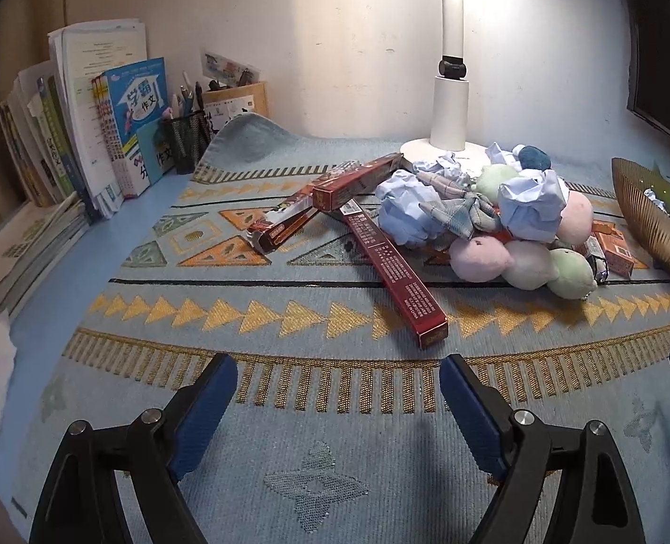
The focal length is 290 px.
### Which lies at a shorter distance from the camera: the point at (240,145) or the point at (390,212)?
The point at (390,212)

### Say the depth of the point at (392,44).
32.1 cm

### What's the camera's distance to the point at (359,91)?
37.9 cm

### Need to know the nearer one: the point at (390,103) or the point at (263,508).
The point at (263,508)

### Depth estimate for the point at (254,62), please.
35.2 cm

